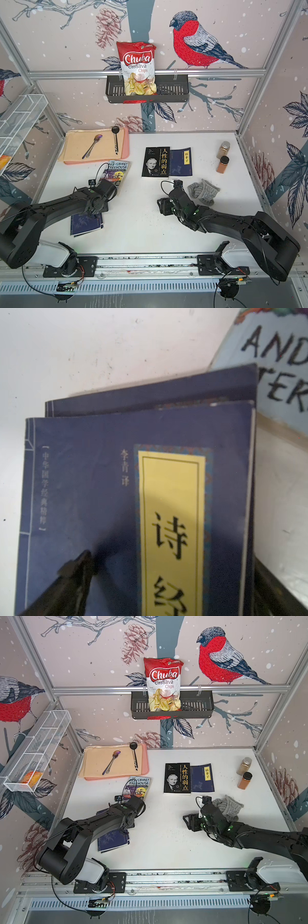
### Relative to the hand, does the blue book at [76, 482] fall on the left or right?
left

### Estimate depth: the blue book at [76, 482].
10.4 cm

